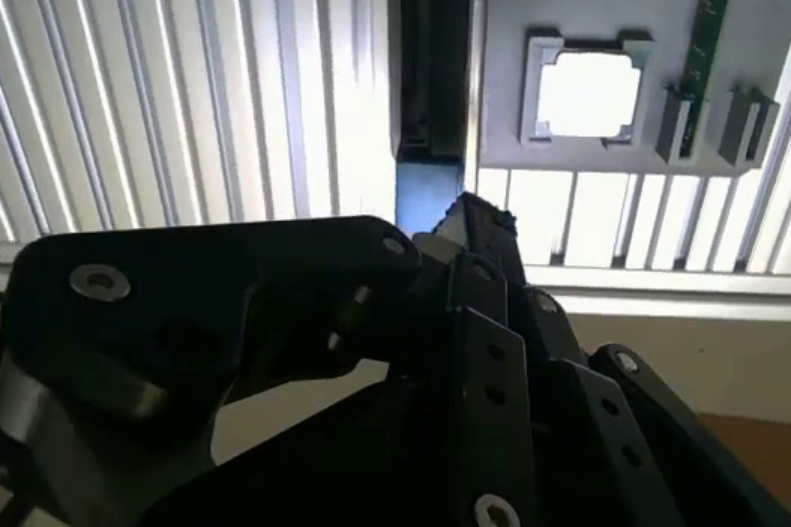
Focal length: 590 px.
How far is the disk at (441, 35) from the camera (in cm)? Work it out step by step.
Real size ≈ 1.9 cm
Endpoints: (400, 35), (468, 36)
Size in pixels = √((468 - 400)² + (36 - 35)²) = 68 px
Depth = focal length × real size / size in pixels = 590 × 1.9 / 68 = 16.5 cm
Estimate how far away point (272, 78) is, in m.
0.32
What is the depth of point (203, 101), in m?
0.32
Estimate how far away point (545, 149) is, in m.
0.33
